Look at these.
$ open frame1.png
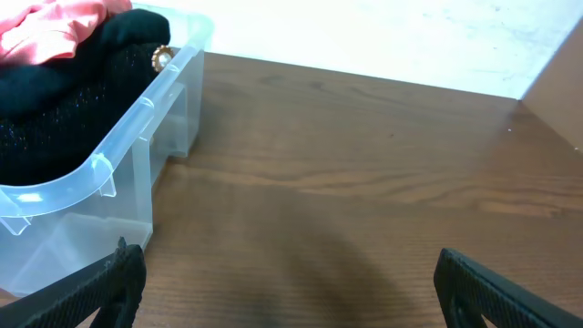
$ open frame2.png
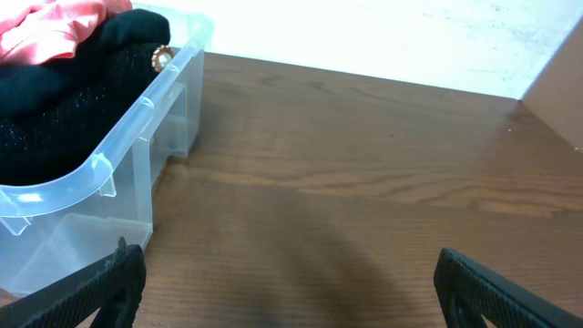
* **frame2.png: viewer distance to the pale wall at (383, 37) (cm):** 56
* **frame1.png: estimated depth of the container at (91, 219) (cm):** 19
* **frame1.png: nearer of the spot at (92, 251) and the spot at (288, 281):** spot at (92, 251)
